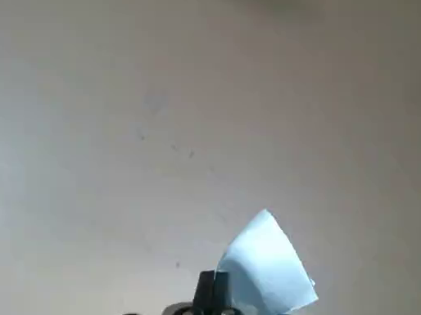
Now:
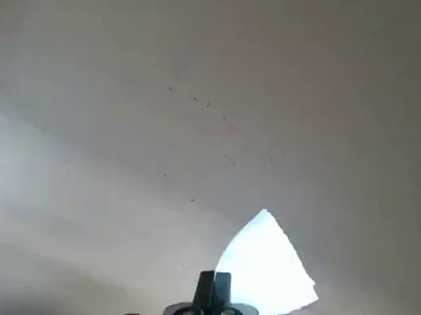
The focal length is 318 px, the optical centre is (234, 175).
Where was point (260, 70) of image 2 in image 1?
[253, 110]
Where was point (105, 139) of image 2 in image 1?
[66, 199]
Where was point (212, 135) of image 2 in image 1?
[198, 189]
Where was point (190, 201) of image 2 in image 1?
[175, 265]
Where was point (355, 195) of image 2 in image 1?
[372, 249]
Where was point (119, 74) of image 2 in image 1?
[77, 121]
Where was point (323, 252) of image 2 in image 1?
[335, 312]
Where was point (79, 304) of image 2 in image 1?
out of view
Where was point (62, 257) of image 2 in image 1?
out of view
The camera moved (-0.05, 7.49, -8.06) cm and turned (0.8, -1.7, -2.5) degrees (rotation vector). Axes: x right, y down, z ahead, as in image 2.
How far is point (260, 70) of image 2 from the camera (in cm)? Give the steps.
Same point in image 1: (253, 110)
Lens distortion: small
With the camera's turn undone = (253, 110) rotated by (-0.8, 1.7, 2.5) degrees = (265, 116)
Shift in y = 116 - 70 = 46 px
Pixels from centre = 116 - 175 = -59 px
Depth = (focal length * move down - pixels from centre * move ahead) / shift = (318 * 7.49 - (-59) * (-8.06)) / 46 = (2381.82 - 475.54) / 46 = 1906.28 / 46 = 41.4 cm
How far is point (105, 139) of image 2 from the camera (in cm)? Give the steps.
Same point in image 1: (66, 199)
Lens distortion: small
With the camera's turn undone = (66, 199) rotated by (-0.8, 1.7, 2.5) degrees = (77, 196)
Shift in y = 196 - 139 = 57 px
Pixels from centre = 196 - 175 = 21 px
Depth = (focal length * move down - pixels from centre * move ahead) / shift = (318 * 7.49 - 21 * (-8.06)) / 57 = (2381.82 - (-169.26)) / 57 = 2551.08 / 57 = 44.8 cm
